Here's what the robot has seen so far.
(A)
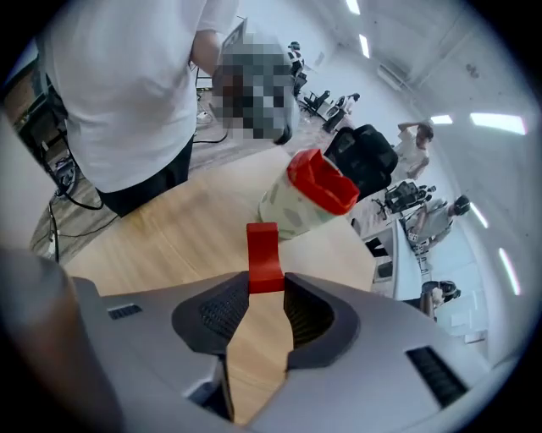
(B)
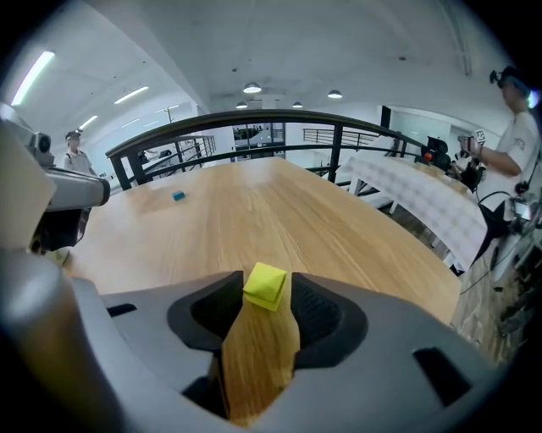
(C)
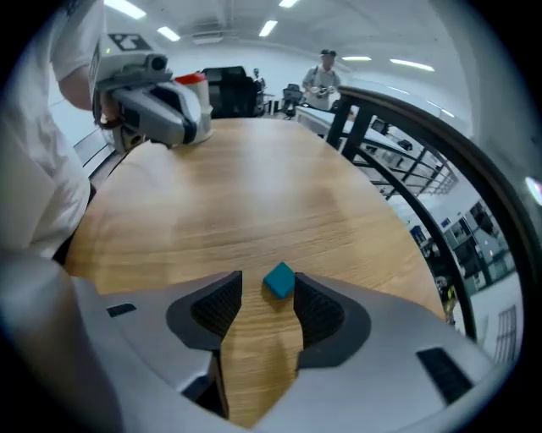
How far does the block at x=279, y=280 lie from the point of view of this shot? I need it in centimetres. 13.8 centimetres.
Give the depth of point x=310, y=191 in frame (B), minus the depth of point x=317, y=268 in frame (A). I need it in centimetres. -8.0 centimetres.
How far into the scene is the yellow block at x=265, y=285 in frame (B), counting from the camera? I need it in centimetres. 10.2 centimetres.
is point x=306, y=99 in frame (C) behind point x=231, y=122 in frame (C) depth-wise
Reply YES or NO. YES.
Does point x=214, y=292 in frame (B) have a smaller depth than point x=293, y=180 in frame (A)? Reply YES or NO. YES.
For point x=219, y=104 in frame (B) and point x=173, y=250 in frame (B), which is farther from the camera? Point x=219, y=104 in frame (B).
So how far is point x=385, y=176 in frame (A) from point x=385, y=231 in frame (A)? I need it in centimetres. 86.1 centimetres.
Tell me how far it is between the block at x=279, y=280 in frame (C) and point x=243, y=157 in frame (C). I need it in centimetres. 29.8 centimetres.
